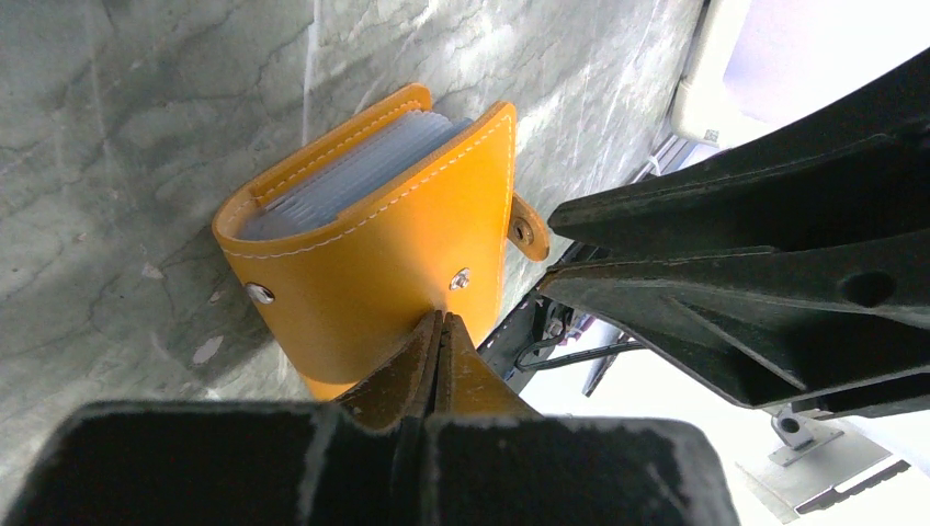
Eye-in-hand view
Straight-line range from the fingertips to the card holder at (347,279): 5 cm.
